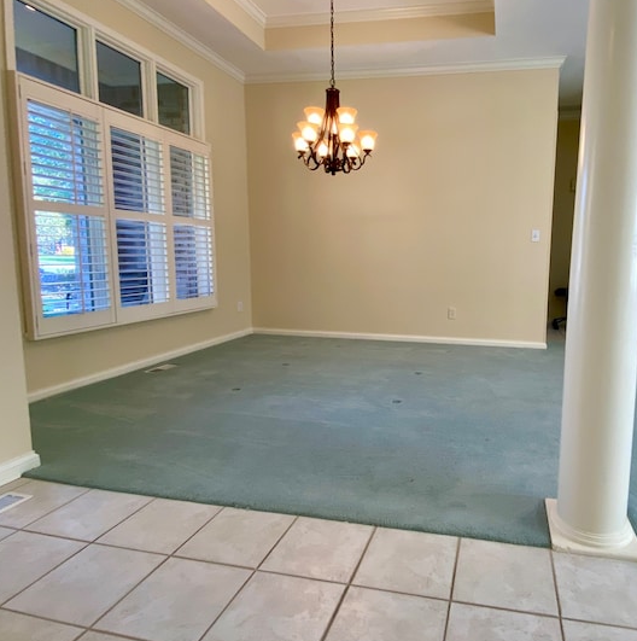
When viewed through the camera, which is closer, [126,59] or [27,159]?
[27,159]

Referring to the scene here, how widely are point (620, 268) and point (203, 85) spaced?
4.44m

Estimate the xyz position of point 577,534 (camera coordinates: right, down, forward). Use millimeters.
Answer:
(867, 713, 1681)

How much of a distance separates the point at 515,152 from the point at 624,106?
12.6 feet

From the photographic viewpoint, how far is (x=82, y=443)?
2533 millimetres

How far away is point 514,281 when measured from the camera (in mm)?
5153

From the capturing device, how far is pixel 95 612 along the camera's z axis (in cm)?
138

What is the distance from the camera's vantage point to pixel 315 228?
5.56 metres

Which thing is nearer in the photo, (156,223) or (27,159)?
(27,159)

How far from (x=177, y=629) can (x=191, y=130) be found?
443cm

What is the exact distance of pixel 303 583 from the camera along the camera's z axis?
4.94ft

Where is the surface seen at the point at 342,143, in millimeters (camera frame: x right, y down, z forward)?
(186, -1422, 3756)

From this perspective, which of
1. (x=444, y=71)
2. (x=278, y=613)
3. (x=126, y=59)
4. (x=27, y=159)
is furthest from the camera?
(x=444, y=71)

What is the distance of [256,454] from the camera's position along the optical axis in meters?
2.41

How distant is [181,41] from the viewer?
169 inches

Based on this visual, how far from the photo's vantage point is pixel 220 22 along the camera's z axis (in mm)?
4001

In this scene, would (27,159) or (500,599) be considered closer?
(500,599)

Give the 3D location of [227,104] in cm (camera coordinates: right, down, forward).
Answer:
(-102, -243, 520)

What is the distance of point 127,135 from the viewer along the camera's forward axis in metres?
3.74

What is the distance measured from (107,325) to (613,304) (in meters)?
3.32

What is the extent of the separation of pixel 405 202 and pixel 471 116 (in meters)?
1.10

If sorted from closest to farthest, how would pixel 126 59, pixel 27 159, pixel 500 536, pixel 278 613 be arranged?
1. pixel 278 613
2. pixel 500 536
3. pixel 27 159
4. pixel 126 59

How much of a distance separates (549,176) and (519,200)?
1.20ft
